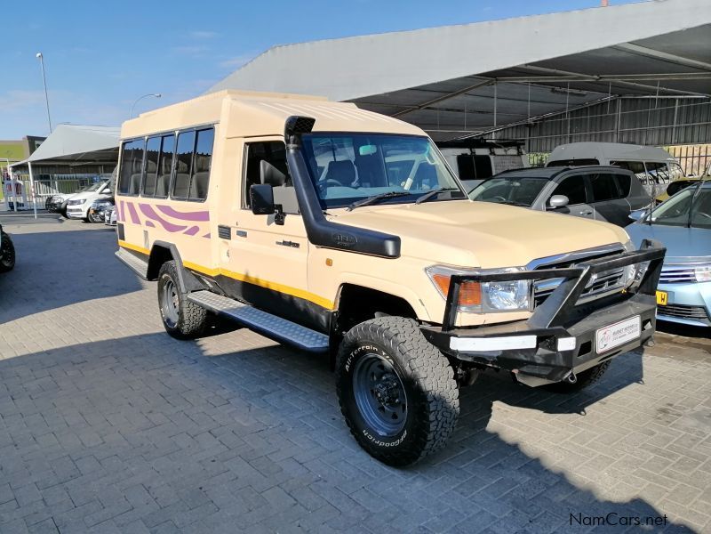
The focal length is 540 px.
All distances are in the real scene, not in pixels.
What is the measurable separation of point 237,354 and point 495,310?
3.57 m

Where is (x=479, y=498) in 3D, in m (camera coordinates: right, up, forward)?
(0.76, -1.41, 3.31)

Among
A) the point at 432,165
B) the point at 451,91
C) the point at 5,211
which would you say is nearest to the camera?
the point at 432,165

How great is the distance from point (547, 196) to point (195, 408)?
6.27 metres

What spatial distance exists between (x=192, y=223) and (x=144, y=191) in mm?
1755

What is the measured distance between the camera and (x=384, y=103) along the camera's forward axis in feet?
55.7

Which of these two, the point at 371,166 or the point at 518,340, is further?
the point at 371,166

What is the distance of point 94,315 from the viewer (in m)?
8.01

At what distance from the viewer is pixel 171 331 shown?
6625 mm

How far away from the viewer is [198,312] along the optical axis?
20.3 feet

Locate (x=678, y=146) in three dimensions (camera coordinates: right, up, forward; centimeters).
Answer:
(1590, 593, 2670)

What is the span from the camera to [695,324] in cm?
576

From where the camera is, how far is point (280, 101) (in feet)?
18.4

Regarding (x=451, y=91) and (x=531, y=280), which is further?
(x=451, y=91)

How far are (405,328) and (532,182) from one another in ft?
20.8

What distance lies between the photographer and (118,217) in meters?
8.12

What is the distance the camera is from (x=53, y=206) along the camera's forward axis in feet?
89.6

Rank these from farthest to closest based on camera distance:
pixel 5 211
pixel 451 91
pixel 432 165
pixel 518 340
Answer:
pixel 5 211
pixel 451 91
pixel 432 165
pixel 518 340

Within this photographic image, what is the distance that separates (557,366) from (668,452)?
1.42 meters

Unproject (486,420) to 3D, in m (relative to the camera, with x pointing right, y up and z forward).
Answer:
(1.05, -1.23, 4.34)

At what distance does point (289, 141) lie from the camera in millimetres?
4266

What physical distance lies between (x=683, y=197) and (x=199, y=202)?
6.49m

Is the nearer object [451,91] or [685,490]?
[685,490]
